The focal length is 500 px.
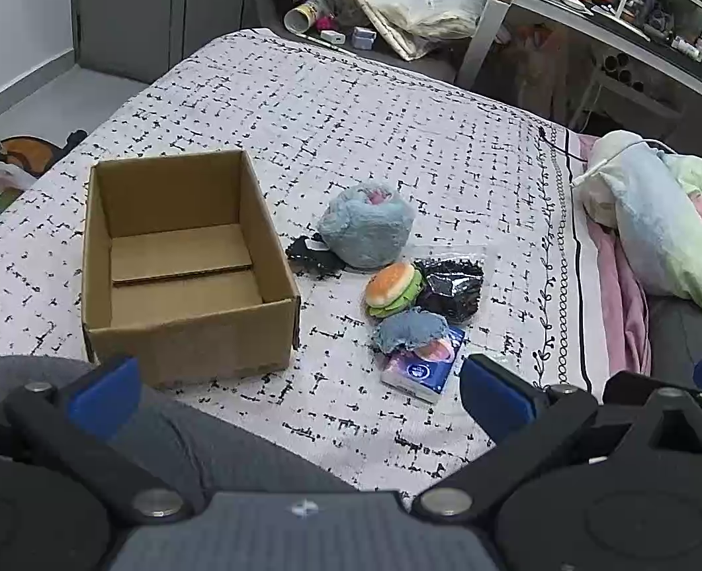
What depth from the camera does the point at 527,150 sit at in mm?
739

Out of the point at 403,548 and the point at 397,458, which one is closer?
the point at 403,548

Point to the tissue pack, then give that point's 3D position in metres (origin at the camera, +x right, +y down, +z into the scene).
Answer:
(419, 373), at (0.056, 0.073, 0.399)

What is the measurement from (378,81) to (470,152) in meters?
0.230

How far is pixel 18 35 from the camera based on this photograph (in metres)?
1.174

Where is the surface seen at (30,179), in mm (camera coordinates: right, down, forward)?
(-807, -255, 1036)

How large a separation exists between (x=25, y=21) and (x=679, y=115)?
197.5cm

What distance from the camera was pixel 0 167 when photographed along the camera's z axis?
96.9 centimetres

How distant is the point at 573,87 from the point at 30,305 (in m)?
1.214

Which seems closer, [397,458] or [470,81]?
[397,458]

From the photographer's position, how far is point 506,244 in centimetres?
54.9

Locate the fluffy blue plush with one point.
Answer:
(366, 226)

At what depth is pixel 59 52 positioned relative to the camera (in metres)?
1.411

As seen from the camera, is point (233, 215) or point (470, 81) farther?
point (470, 81)

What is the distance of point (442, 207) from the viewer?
584 mm

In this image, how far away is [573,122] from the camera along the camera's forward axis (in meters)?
1.124

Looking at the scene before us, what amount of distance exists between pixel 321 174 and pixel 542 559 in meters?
0.568

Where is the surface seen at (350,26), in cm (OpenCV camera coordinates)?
(0.8, -57.5, 99.5)

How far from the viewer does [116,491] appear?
0.200 ft
